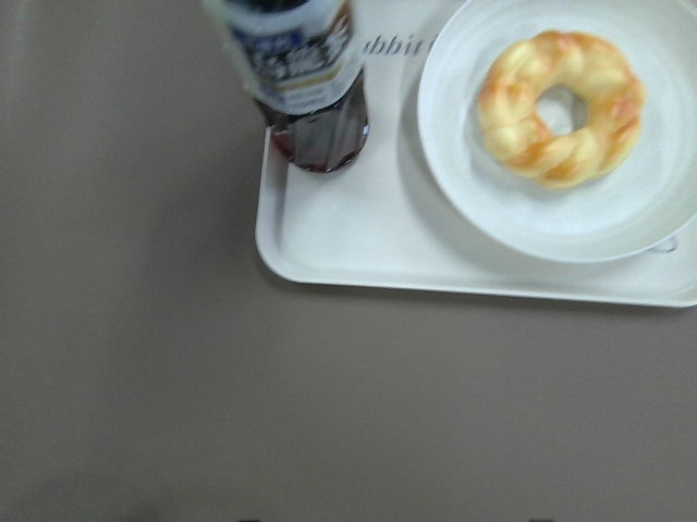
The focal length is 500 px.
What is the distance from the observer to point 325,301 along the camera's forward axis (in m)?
0.325

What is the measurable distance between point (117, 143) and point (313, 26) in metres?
0.215

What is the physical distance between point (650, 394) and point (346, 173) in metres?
0.232

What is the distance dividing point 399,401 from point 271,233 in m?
0.134

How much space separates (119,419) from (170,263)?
105 mm

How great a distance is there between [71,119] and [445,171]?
26.4cm

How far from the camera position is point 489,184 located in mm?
320

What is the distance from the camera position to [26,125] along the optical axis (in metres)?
0.357

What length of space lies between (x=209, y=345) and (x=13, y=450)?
0.473ft

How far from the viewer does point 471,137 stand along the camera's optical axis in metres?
0.324

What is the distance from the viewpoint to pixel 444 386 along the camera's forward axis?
31.2 cm

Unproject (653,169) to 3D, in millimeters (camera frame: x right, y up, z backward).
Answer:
(190, 57, -314)

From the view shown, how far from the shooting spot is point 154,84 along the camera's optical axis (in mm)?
355

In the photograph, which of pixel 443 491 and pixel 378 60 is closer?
pixel 443 491

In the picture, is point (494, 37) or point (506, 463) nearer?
point (506, 463)

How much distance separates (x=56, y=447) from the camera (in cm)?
32.3

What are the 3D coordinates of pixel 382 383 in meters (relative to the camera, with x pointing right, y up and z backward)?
(0.021, -0.078, -0.315)

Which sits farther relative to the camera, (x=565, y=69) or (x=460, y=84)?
(x=460, y=84)

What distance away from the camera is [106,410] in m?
0.324

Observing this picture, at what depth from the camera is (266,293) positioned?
328 millimetres

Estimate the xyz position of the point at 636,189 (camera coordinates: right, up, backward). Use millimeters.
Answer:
(178, 43, -312)
